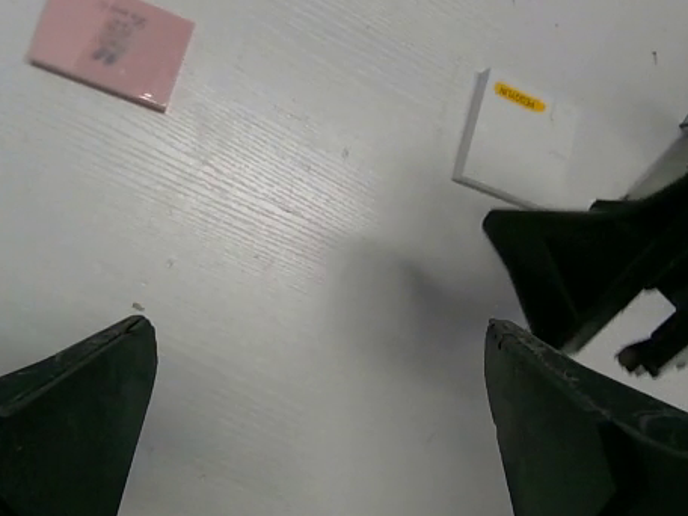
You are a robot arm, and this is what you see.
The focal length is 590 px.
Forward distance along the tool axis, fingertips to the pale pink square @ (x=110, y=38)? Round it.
0.22 m
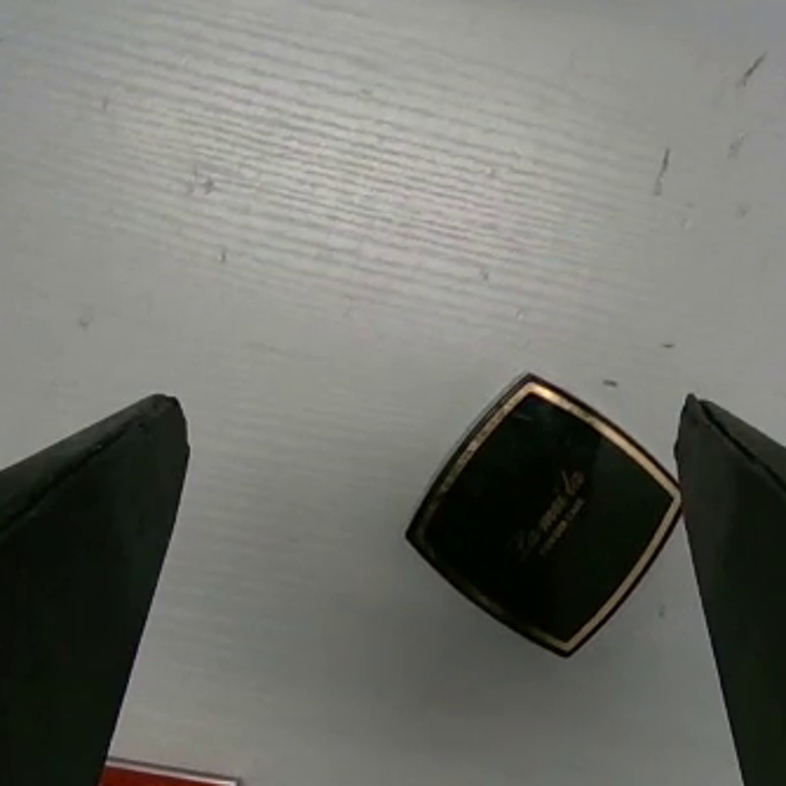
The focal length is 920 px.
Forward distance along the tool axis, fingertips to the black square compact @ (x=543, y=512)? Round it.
0.05 m
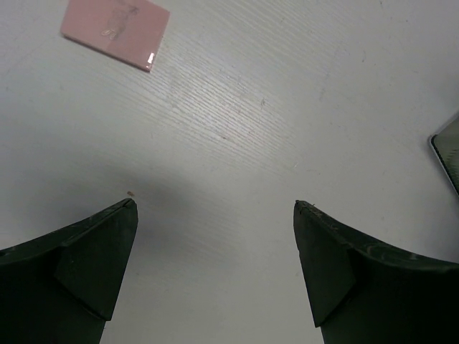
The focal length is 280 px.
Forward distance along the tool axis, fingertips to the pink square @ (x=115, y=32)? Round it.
0.16 m
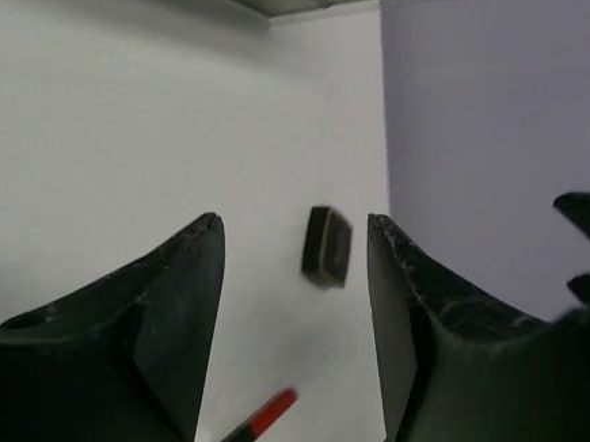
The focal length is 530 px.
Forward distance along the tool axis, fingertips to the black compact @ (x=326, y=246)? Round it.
0.16 m
